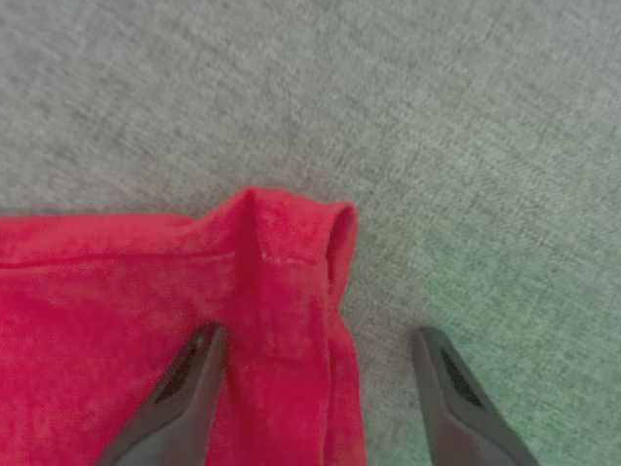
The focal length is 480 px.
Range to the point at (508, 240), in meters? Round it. 0.10 m
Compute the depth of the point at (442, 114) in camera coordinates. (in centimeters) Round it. 10 cm
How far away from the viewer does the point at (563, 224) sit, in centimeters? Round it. 10 cm
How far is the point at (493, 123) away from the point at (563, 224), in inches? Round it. 1 in
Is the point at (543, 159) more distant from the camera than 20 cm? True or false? false
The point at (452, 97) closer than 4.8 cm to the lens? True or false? false
